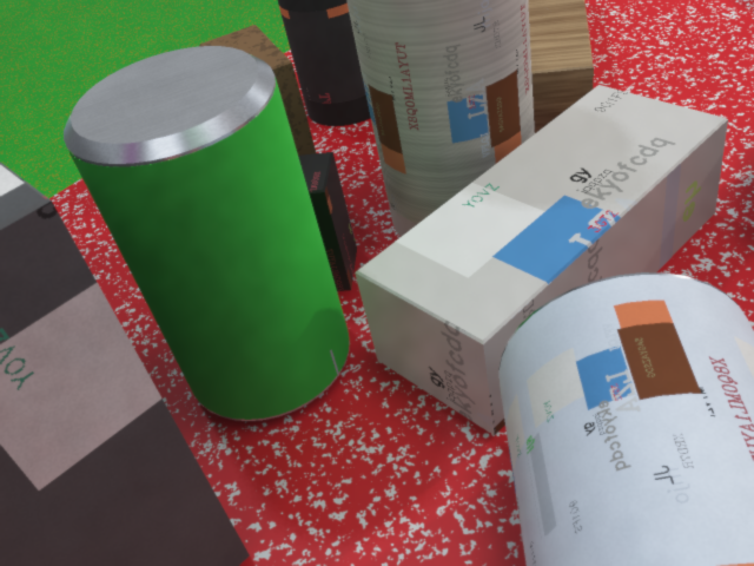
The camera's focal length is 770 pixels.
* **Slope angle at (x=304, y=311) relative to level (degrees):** 90
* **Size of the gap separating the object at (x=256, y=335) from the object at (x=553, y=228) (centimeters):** 1.1
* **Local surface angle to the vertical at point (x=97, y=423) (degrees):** 0
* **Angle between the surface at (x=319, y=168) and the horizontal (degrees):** 0
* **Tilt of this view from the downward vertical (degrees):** 49
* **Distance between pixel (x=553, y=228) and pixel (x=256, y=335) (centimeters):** 10.9
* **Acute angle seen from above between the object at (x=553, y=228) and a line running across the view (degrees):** 44
